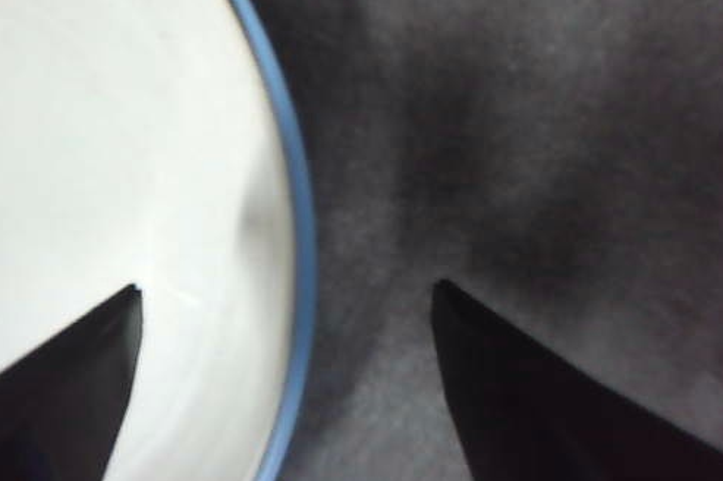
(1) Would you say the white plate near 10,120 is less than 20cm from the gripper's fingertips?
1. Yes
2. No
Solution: 1.
